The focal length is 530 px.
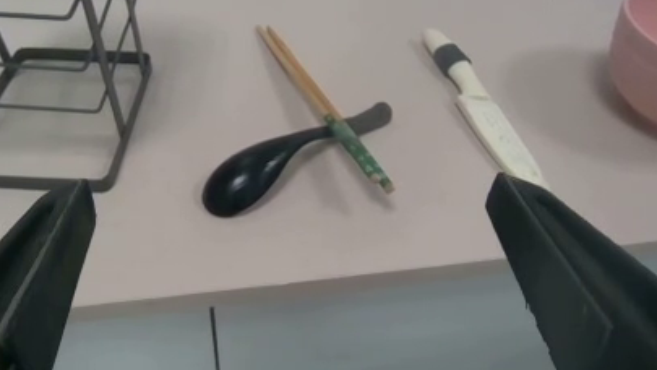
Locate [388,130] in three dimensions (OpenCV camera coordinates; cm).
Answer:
(4.4, -4.1, 42.9)

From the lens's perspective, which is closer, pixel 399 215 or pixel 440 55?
pixel 399 215

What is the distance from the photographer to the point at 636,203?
1.338 feet

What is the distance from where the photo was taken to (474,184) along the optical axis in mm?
398

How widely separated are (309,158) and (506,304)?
0.198 metres

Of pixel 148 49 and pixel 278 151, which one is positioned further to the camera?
pixel 148 49

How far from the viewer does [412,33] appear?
545 mm

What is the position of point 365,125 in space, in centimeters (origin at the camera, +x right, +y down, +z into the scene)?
(2.6, -4.4, 41.9)

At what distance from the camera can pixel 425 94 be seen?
471mm

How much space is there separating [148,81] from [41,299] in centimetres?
38.0

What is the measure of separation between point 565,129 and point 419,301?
0.615 feet

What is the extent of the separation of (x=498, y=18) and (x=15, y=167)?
0.483 m

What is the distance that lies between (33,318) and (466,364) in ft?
1.685

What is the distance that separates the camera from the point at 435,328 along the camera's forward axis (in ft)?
1.471

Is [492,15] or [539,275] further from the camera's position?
[492,15]

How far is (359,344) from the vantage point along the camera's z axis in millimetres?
441

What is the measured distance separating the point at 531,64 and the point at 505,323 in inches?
9.36

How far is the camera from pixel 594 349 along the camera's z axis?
92 millimetres

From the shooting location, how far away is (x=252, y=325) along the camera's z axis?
1.214 feet

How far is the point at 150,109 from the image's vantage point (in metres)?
0.412

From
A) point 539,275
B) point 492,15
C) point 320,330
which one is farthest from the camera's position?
point 492,15

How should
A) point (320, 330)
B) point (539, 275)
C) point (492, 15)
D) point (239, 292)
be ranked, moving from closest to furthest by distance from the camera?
1. point (539, 275)
2. point (239, 292)
3. point (320, 330)
4. point (492, 15)

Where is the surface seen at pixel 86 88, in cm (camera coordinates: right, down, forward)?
(-19.7, -7.9, 41.9)
